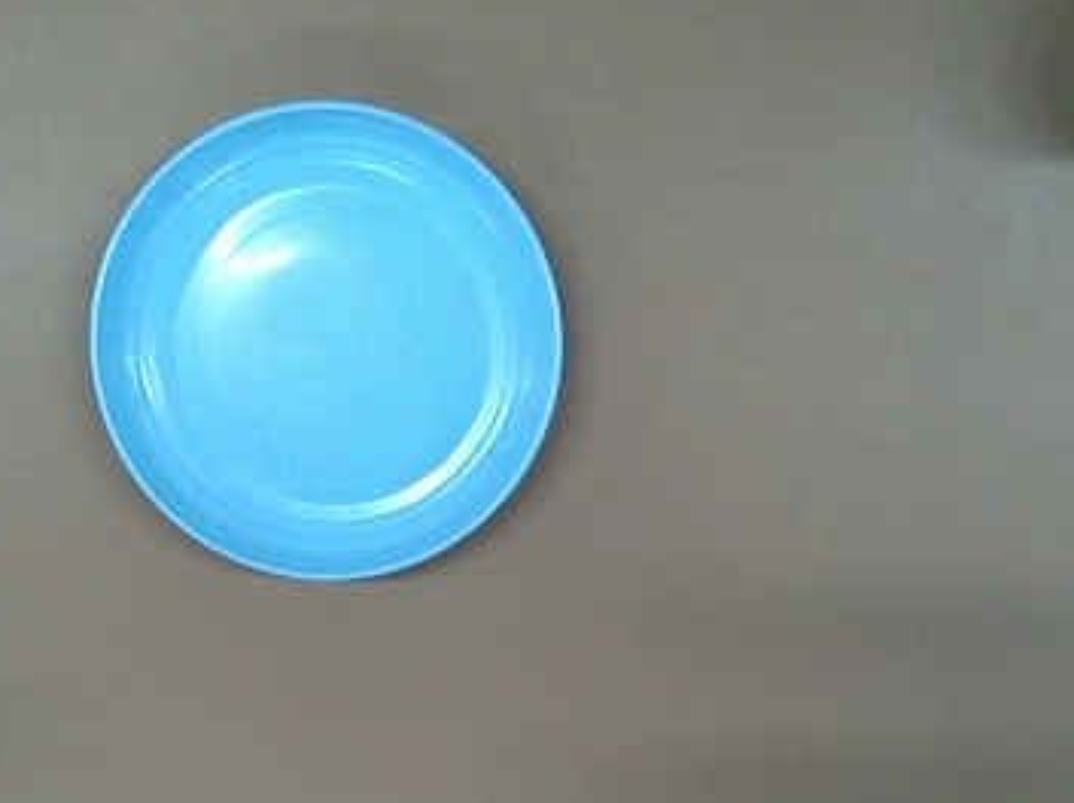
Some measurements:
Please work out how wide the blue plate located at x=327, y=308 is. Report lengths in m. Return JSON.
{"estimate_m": 0.200}

